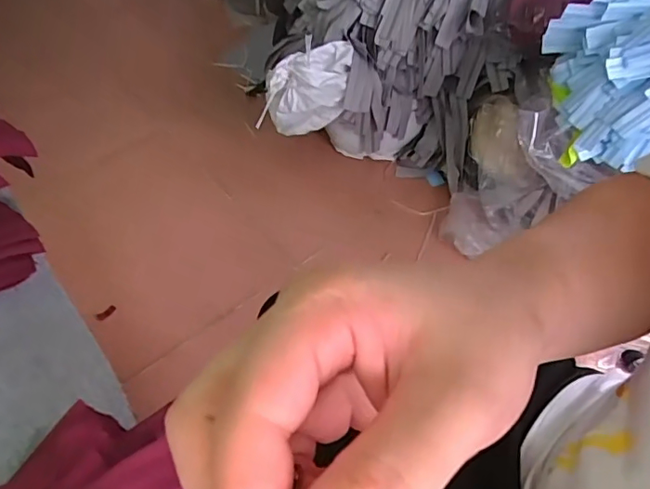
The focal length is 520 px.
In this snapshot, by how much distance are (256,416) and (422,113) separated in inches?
45.62

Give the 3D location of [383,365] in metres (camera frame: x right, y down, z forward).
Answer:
(0.017, 0.035, 0.151)

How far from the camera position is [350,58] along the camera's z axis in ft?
3.571

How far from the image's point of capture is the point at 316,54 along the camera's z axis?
1090 millimetres

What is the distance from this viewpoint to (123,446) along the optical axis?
258mm

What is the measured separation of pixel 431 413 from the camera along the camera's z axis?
0.446 ft

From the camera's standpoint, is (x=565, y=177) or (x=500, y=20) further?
(x=500, y=20)

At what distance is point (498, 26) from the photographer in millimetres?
1060

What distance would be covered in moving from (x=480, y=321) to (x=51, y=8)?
1859 mm

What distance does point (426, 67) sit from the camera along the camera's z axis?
113.6cm

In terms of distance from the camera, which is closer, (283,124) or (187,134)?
(283,124)

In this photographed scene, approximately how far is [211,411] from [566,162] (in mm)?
821

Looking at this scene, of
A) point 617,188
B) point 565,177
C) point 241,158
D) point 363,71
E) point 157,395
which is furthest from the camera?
point 241,158

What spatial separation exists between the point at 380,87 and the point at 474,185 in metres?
0.321

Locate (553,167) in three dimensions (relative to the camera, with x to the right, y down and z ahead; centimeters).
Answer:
(37.7, -12.6, 84.9)

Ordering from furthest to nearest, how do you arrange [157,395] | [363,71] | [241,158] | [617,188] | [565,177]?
[241,158] → [363,71] → [157,395] → [565,177] → [617,188]

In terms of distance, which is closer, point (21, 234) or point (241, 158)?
point (21, 234)

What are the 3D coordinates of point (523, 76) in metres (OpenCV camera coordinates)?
(0.430, -0.363, 1.116)

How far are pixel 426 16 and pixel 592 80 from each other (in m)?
0.400

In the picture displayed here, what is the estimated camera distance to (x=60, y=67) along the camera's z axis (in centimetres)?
158.9

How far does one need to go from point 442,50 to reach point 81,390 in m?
1.029

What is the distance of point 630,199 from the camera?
29.7 centimetres

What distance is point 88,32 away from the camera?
63.43 inches
